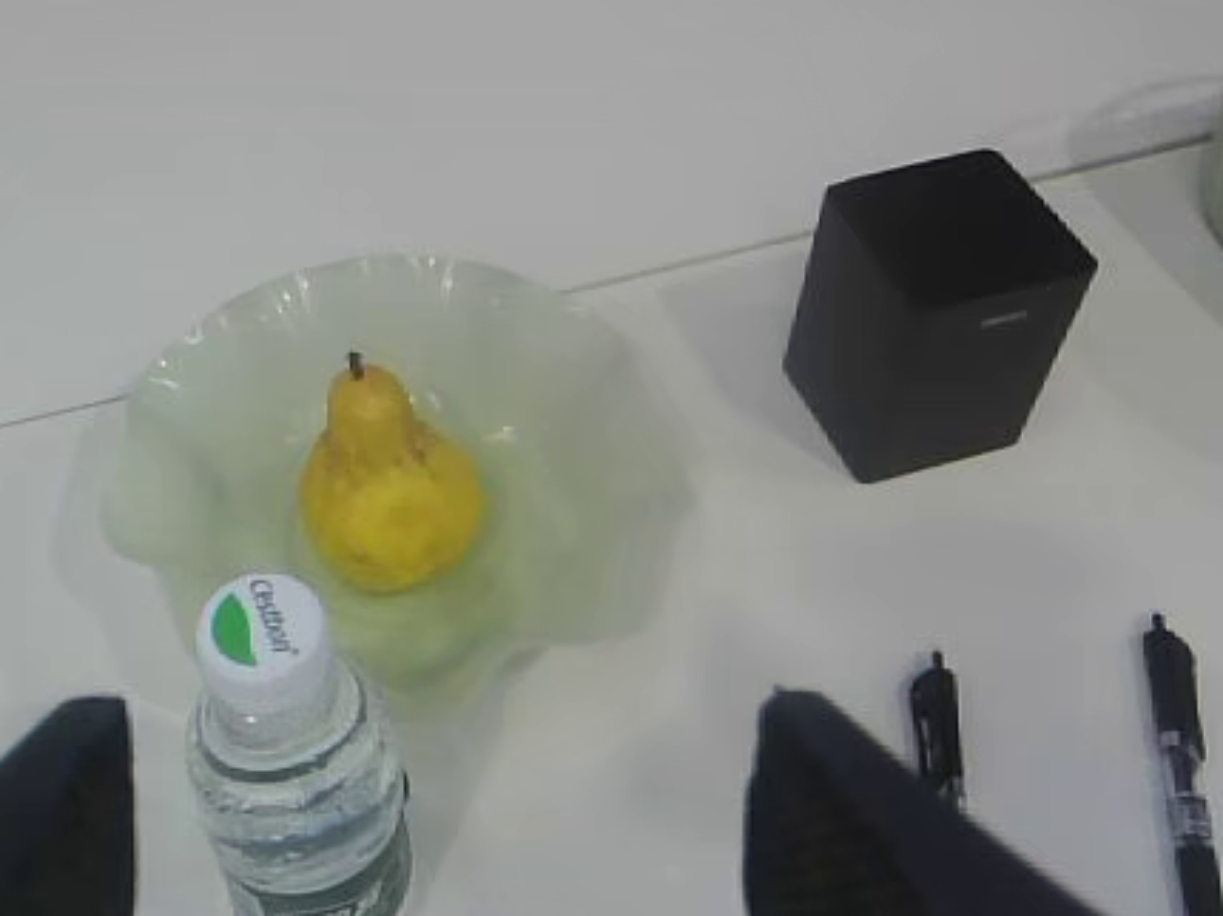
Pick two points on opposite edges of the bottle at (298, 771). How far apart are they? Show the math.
Real size: about 5.3 cm
Opposite edges: (201, 802), (391, 742)
Size in pixels = sqrt((391 - 201)^2 + (802 - 742)^2) = 199 px
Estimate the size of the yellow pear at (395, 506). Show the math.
Real size: about 6.8 cm
Opposite edges: (325, 433), (451, 565)
Size in pixels = sqrt((451 - 325)^2 + (565 - 433)^2) = 182 px
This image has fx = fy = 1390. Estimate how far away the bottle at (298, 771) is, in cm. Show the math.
Distance from the camera = focal length * real size / size in pixels = 1390 * 5.3 / 199 = 37.0 cm
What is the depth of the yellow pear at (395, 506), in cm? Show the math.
Distance from the camera = focal length * real size / size in pixels = 1390 * 6.8 / 182 = 51.9 cm
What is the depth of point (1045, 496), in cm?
57.1
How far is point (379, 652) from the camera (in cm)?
53.5
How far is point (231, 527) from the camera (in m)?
0.564
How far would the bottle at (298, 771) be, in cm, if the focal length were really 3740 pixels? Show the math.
Distance from the camera = focal length * real size / size in pixels = 3740 * 5.3 / 199 = 99.6 cm
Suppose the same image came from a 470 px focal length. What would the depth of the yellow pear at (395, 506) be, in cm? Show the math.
Distance from the camera = focal length * real size / size in pixels = 470 * 6.8 / 182 = 17.6 cm
